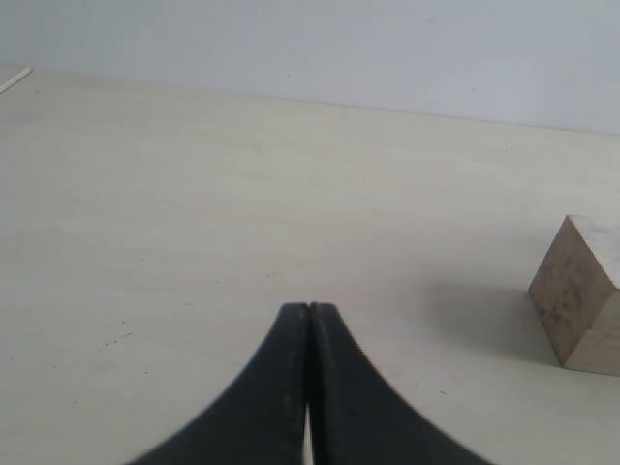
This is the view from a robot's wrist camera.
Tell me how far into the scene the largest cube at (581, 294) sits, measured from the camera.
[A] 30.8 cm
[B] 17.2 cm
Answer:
[A] 30.8 cm
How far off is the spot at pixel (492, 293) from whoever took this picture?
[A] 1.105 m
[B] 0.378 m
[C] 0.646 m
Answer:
[B] 0.378 m
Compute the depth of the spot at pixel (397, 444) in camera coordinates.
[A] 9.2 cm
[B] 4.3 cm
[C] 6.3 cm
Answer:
[C] 6.3 cm
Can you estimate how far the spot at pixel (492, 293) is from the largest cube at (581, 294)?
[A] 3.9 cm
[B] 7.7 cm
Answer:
[B] 7.7 cm
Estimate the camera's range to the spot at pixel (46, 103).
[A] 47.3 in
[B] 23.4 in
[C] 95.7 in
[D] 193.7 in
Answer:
[B] 23.4 in
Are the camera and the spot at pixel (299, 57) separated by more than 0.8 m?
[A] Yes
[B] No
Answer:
[B] No
